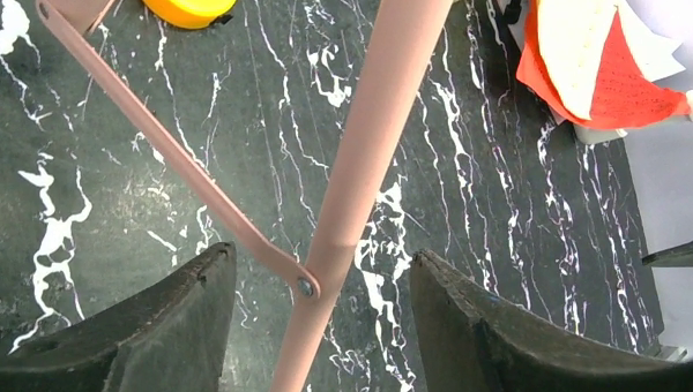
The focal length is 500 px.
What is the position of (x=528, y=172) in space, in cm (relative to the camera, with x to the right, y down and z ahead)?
(18.2, -2.4, 50.7)

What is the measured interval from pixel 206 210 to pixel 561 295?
396 mm

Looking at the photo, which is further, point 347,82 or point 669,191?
point 669,191

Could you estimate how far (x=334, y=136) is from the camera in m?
0.34

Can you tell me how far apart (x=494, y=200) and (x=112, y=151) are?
1.090 feet

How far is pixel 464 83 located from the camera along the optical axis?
1.489ft

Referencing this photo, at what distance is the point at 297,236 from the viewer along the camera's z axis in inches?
11.93

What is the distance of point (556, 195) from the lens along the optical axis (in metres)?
0.54

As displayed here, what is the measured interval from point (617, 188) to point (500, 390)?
674 mm

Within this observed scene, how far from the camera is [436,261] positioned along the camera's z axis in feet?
0.42

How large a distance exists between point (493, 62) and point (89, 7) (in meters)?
0.40

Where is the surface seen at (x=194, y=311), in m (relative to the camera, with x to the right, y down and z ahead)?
(-0.032, 0.024, 0.102)

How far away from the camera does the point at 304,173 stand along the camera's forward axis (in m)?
0.31

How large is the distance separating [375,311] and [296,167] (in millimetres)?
112

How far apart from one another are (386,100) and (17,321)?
0.19m

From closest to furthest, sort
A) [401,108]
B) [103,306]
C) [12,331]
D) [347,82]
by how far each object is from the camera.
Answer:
1. [401,108]
2. [12,331]
3. [103,306]
4. [347,82]

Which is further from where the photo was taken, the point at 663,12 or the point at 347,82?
the point at 663,12

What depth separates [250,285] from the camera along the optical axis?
276mm

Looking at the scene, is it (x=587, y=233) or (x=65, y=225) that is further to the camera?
(x=587, y=233)

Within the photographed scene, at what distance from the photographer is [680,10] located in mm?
665

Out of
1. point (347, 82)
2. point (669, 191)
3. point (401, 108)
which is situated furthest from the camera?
point (669, 191)

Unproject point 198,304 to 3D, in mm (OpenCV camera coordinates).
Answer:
(-32, 23, 105)

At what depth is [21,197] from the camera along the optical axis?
8.20 inches
